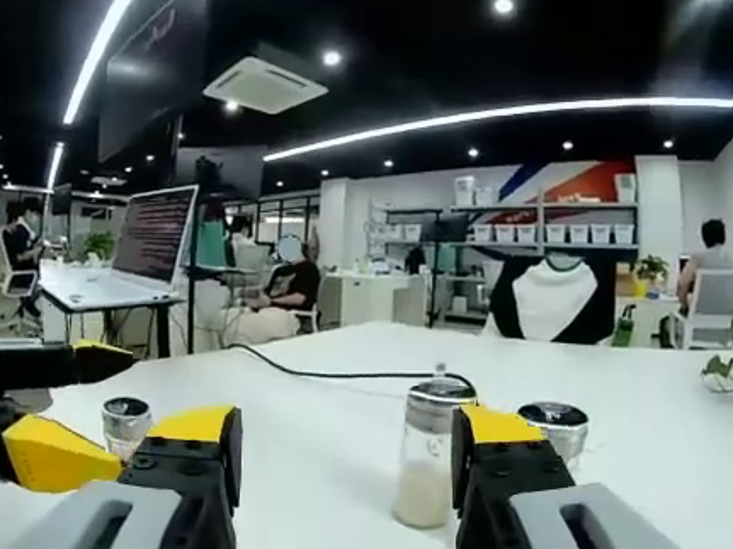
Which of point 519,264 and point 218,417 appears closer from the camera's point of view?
point 218,417

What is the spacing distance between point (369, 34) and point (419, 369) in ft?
9.69

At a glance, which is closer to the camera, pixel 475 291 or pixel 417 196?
pixel 475 291

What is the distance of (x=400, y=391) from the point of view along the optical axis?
585 mm

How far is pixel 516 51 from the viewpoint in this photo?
2657 mm

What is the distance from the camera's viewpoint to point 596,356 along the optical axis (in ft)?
2.49

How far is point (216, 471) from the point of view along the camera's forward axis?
0.07 m

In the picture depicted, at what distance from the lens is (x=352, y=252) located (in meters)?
5.54

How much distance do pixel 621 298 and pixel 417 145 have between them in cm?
392.7

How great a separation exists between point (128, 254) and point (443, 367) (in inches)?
31.99

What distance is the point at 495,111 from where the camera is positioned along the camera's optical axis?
3370 mm

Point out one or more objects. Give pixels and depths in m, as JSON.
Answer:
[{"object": "white-powder bottle", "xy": [424, 458], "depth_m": 0.246}]

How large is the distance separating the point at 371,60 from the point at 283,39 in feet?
2.91

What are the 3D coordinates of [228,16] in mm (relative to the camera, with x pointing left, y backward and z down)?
(1085, -2162, -2055)

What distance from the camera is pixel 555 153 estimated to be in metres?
4.58

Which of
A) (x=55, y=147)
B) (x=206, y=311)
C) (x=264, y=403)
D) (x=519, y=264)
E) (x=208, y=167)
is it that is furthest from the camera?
(x=55, y=147)

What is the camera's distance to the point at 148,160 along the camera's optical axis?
454.9cm

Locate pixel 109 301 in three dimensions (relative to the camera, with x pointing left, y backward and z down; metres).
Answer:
(0.486, -0.556, 0.061)
